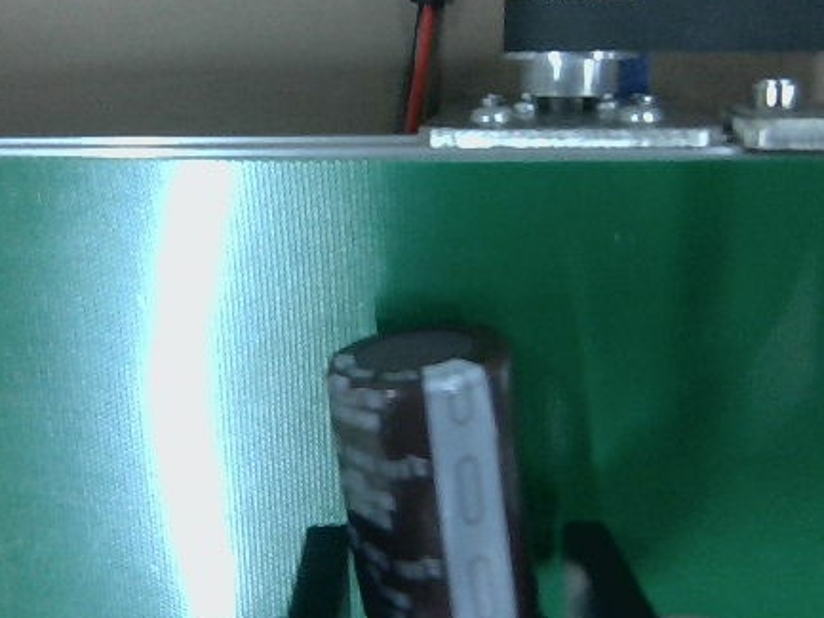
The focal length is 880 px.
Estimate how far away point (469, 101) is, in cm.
21.4
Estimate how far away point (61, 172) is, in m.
0.161
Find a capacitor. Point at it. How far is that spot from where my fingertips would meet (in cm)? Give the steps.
Where the fingertips would meet: pixel (457, 575), depth ≈ 16.0 cm
Capacitor: pixel (421, 398), depth ≈ 13.2 cm
Forward = object depth − fingertip depth = 13.2 − 16.0 = -2.8 cm
Right of the fingertips ≈ -0.7 cm
Down from the fingertips ≈ -3.7 cm
Distance = √(forward² + right² + down²) = √((-2.8)² + (-0.7)² + (-3.7)²) = 4.7 cm
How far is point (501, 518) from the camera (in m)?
0.139
